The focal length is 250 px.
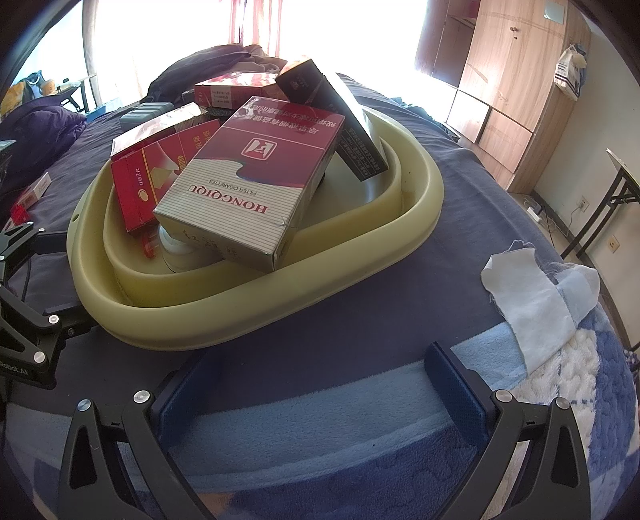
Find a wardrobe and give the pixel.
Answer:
(500, 80)

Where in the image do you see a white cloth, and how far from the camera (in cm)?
[532, 296], 12.2 cm

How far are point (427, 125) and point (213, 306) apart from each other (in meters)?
0.368

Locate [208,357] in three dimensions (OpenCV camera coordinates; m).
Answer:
(-0.045, 0.033, 0.088)

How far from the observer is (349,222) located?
0.335 feet

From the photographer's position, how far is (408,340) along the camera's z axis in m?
0.109

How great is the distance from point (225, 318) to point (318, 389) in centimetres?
4.9

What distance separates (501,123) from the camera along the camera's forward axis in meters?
1.084

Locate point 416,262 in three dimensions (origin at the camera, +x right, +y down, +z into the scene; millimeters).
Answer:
(56, -7, 139)

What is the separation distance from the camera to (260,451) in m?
0.075

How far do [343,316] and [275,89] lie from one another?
148 millimetres

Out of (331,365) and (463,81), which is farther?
(463,81)

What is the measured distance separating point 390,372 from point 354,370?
1.6 cm

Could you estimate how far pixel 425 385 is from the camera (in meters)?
0.094

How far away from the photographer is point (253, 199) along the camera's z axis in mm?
82

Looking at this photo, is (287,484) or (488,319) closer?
(287,484)

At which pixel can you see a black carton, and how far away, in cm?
(356,142), 12.3 cm

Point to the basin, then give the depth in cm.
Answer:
(280,280), 7.7 cm

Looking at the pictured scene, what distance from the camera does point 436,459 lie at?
72mm

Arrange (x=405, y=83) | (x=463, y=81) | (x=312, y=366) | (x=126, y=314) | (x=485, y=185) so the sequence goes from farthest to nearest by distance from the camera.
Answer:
(x=405, y=83)
(x=463, y=81)
(x=485, y=185)
(x=312, y=366)
(x=126, y=314)

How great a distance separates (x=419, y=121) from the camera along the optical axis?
0.298 meters
